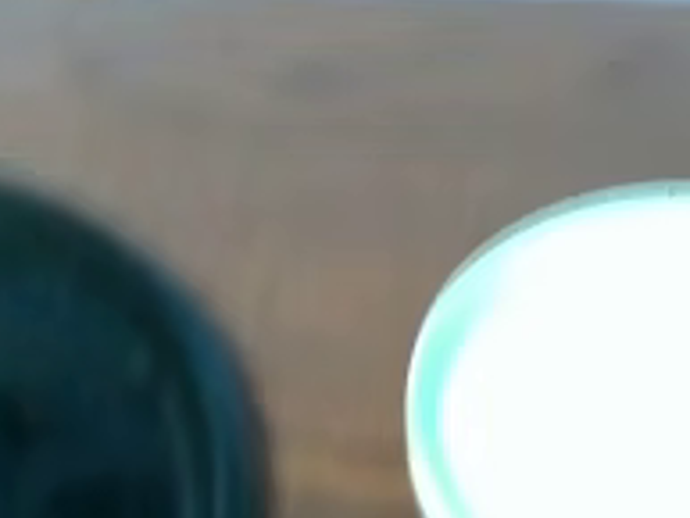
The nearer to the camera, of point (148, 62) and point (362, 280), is point (362, 280).
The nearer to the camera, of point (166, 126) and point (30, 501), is point (30, 501).
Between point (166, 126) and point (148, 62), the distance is 5.8 cm.
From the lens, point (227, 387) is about 35.9 cm away.
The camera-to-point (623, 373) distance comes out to 35.7 cm.
